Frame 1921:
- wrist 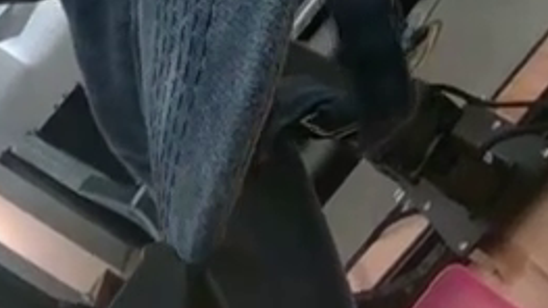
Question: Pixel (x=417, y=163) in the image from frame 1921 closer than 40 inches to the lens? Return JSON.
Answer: {"result": true}

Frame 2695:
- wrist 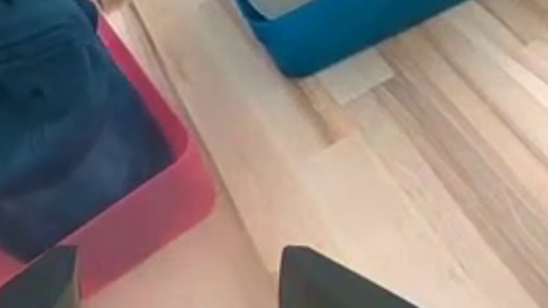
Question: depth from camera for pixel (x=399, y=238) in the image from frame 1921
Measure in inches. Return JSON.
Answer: {"result_in": 32.7}

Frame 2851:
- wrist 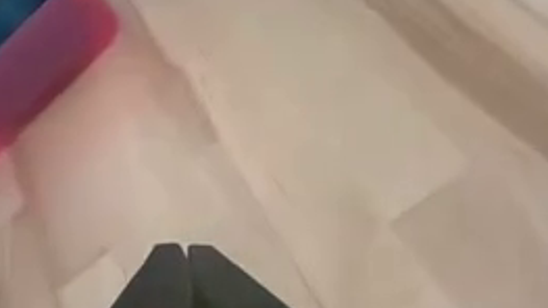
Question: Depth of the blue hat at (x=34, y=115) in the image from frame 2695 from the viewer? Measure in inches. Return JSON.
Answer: {"result_in": 16.7}

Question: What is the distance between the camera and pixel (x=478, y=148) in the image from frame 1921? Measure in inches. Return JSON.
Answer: {"result_in": 26.7}

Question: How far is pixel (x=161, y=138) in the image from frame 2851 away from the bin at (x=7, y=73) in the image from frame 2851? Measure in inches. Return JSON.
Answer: {"result_in": 4.7}

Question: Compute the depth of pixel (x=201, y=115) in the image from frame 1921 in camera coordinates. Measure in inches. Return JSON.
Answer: {"result_in": 3.9}

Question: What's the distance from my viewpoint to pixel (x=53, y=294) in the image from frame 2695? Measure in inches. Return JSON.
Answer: {"result_in": 3.1}

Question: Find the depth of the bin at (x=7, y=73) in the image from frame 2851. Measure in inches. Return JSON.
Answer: {"result_in": 17.2}

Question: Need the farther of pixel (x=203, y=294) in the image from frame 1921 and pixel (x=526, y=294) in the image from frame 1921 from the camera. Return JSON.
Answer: {"result": "pixel (x=526, y=294) in the image from frame 1921"}

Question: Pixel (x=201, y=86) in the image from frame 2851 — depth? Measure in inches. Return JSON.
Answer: {"result_in": 16.8}

